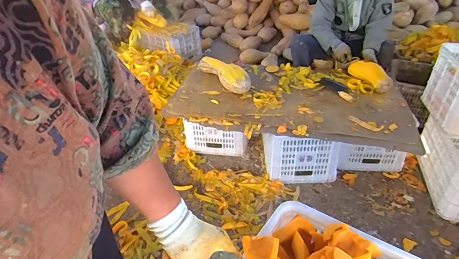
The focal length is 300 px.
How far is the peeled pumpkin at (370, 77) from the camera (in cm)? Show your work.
Edge pixels: (351, 62), (391, 88)
Actual span ≈ 26.1 cm
Span in the image = √((391 - 351)² + (88 - 62)²) = 48 px
Distance from the camera = focal length · actual span / span in the image = 300 · 26.1 / 48 = 163.1 cm
